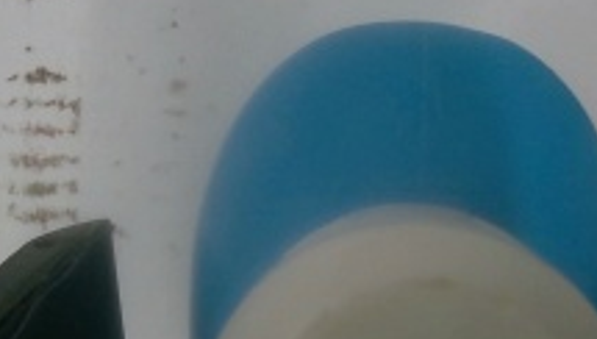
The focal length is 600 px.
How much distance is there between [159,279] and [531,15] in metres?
0.172

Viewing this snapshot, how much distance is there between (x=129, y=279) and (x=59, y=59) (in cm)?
9.1

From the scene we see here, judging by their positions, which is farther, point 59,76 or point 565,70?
point 59,76

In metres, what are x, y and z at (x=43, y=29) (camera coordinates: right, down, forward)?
(-0.099, -0.054, 0.237)

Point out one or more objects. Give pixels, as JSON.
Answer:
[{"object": "bottle", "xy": [415, 154]}]

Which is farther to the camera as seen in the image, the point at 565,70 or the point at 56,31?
the point at 56,31

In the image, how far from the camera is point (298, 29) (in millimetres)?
226

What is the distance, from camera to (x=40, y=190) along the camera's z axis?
244 millimetres

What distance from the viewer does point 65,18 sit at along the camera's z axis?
236mm

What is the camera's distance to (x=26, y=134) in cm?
24.2

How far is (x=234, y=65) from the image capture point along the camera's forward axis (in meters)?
0.230

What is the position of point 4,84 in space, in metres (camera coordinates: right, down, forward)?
(-0.117, -0.033, 0.241)

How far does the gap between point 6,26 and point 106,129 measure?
0.183 feet

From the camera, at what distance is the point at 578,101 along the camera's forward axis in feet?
0.708

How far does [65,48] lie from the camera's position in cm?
23.7

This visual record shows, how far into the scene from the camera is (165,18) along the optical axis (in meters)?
0.231
